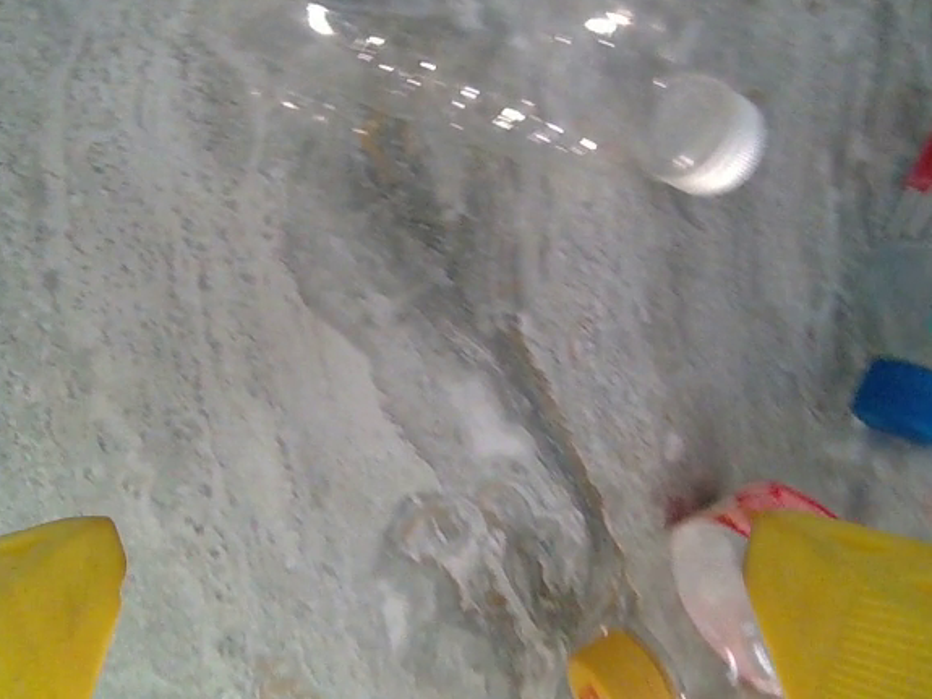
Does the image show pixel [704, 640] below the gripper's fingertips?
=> yes
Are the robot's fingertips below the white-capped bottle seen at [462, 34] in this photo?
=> yes
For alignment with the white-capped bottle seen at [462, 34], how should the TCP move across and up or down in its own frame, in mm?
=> 9 mm to the right and 65 mm up
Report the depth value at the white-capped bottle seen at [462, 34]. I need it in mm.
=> 175 mm
